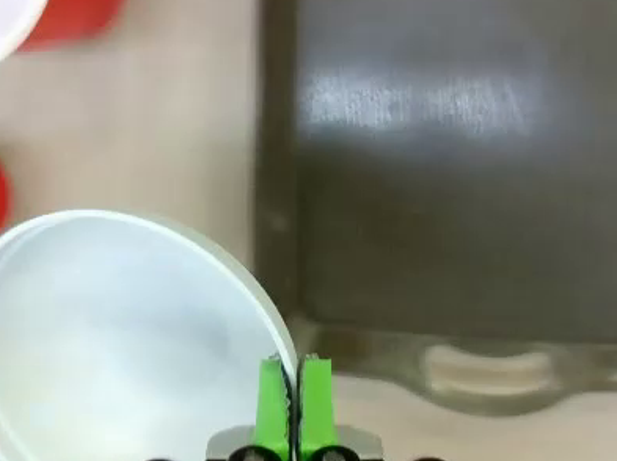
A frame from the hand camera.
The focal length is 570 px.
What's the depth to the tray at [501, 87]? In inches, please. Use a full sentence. Looking through the camera, the tray at [501, 87] is about 12 inches away.
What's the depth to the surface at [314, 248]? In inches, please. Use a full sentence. Looking through the camera, the surface at [314, 248] is about 13 inches away.
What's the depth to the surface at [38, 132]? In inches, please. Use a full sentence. Looking through the camera, the surface at [38, 132] is about 14 inches away.
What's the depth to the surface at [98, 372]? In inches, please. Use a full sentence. Looking through the camera, the surface at [98, 372] is about 8 inches away.
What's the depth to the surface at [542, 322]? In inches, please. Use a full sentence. Looking through the camera, the surface at [542, 322] is about 13 inches away.
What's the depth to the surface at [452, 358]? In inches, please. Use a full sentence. Looking through the camera, the surface at [452, 358] is about 13 inches away.
